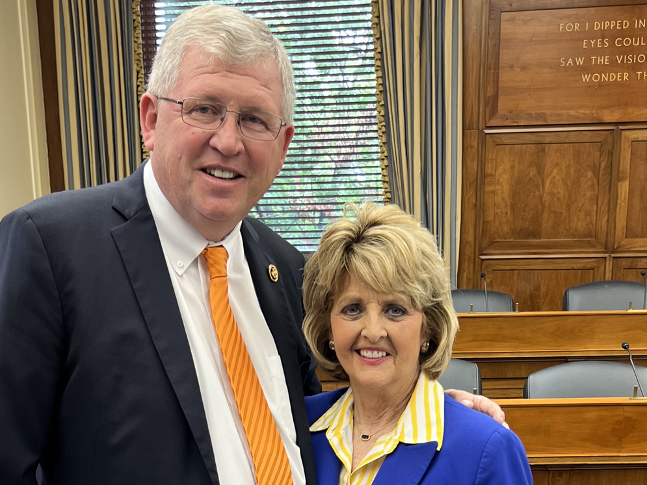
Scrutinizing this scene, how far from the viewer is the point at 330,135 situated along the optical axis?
569cm

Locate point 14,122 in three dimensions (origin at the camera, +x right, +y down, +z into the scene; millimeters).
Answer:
(-2711, -1053, 4965)

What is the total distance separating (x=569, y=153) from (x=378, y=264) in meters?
4.73

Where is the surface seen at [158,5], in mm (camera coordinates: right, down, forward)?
(-1573, -2254, 5475)

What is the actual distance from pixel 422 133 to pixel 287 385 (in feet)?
14.9

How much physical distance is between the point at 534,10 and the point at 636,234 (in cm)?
223

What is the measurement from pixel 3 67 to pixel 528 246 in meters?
4.91

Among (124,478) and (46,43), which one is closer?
(124,478)

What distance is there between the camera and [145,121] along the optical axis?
1148 mm

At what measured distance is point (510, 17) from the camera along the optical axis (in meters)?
5.29

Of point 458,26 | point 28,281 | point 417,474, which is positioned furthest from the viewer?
point 458,26

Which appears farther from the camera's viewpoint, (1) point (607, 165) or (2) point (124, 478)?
(1) point (607, 165)

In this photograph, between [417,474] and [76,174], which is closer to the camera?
[417,474]

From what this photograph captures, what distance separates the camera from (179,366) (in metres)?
1.04

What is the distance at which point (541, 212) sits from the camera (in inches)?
218

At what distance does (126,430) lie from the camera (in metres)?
0.99

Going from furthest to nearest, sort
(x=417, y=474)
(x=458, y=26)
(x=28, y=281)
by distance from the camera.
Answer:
(x=458, y=26), (x=417, y=474), (x=28, y=281)

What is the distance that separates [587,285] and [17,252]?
417 cm

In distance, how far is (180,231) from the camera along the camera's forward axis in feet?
3.74

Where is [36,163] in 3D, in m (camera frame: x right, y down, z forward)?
(-2.68, -0.74, 5.28)

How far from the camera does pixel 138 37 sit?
5.39 metres

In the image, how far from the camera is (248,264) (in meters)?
1.34

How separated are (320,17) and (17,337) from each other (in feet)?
16.8
